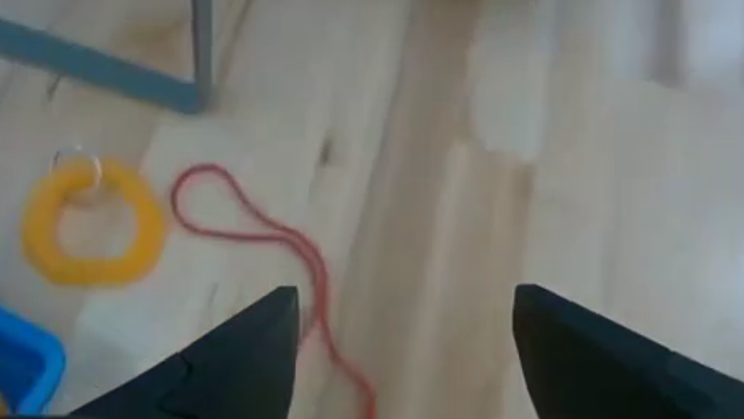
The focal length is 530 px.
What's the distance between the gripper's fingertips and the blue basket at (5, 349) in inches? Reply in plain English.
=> The blue basket sits 4.7 inches from the gripper's fingertips.
